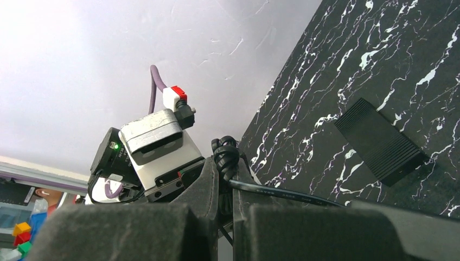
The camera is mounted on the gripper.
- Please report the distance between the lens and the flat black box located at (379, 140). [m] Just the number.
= 0.355
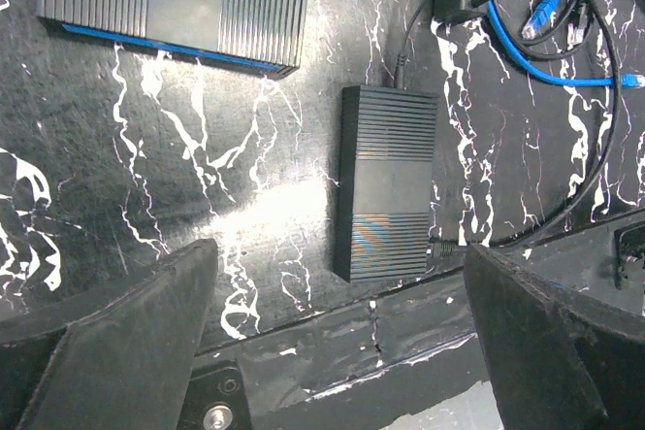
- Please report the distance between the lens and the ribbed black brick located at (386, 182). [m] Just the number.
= 0.300
